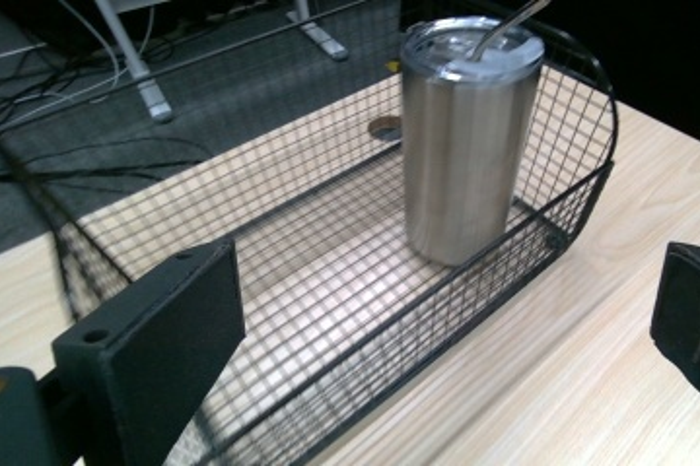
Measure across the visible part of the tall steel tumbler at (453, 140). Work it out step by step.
Physical size: about 7.8 cm
Edges: (403, 140), (524, 140)
Size in pixels = 524 - 403 = 121 px
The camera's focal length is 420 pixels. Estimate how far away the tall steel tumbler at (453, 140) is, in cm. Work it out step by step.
Distance = focal length * physical size / size in pixels = 420 * 7.8 / 121 = 27.1 cm
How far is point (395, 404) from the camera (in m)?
0.292
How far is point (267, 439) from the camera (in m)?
0.274
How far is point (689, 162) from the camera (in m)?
0.454
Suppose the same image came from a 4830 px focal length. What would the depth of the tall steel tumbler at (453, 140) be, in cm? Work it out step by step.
Distance = focal length * physical size / size in pixels = 4830 * 7.8 / 121 = 311.4 cm
